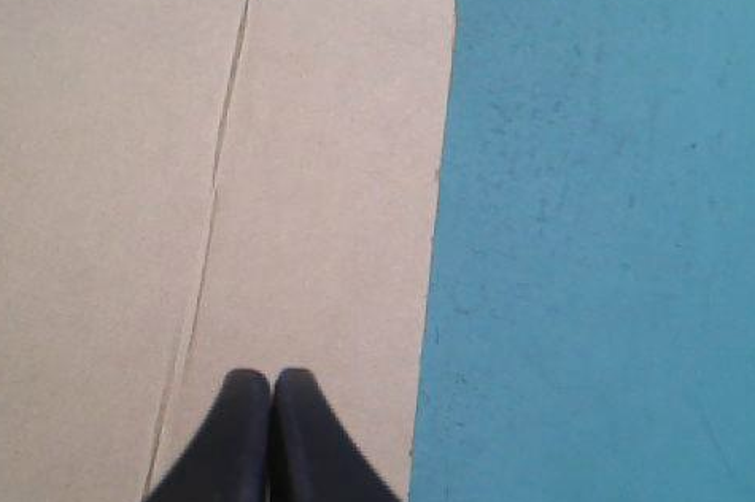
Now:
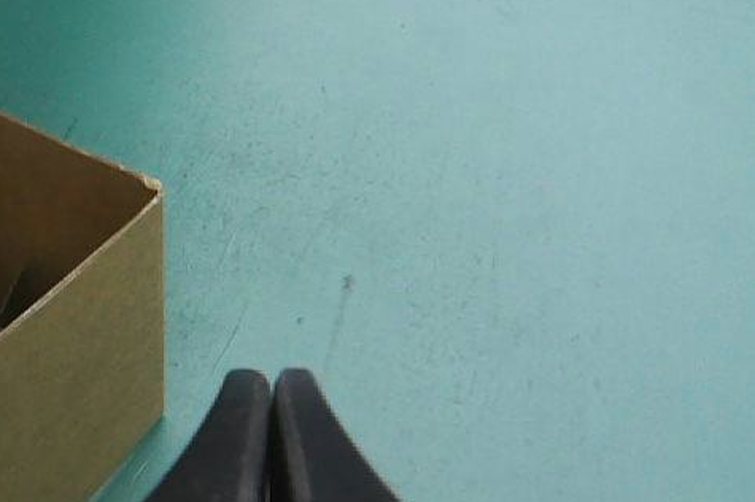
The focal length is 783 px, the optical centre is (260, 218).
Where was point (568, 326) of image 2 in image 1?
[683, 134]
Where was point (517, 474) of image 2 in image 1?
[607, 305]
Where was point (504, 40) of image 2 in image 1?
out of view
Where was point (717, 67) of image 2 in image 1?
out of view
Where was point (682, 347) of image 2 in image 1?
out of view
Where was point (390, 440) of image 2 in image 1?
[458, 265]
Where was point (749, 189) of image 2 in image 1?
out of view
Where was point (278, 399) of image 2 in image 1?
on the gripper
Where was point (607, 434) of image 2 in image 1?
[719, 262]
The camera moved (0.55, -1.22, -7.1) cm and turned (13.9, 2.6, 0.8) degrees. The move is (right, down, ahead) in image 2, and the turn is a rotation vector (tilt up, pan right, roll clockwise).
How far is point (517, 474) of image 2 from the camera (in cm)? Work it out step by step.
Match in image 1: (607, 305)
Lens distortion: small
With the camera's turn undone = (607, 305) rotated by (-13.9, -2.6, -0.8) degrees = (586, 498)
Parallax in x = 586 - 517 = 69 px
Pixels from centre = 586 - 260 = 326 px
Depth = (focal length * move right - pixels from centre * move ahead) / parallax = (783 * 0.55 - 326 * (-7.1)) / 69 = (430.65 - (-2314.6)) / 69 = 2745.25 / 69 = 39.8 cm
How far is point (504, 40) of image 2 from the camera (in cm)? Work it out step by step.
Match in image 1: out of view, so can't triangulate
Estimated depth ~ 57.2 cm
